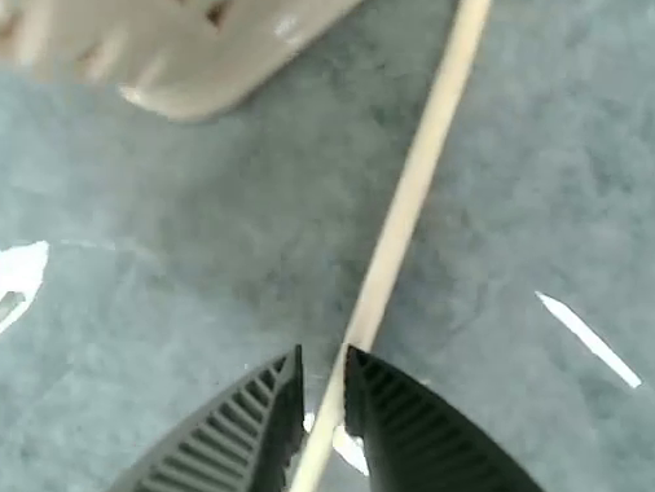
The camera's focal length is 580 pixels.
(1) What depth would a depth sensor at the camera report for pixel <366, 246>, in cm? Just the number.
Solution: 12.7
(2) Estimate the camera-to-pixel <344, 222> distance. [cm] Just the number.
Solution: 12.6
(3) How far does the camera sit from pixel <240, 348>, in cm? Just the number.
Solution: 13.6
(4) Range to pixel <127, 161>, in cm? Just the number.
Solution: 12.4
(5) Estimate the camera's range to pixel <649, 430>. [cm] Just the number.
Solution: 13.6
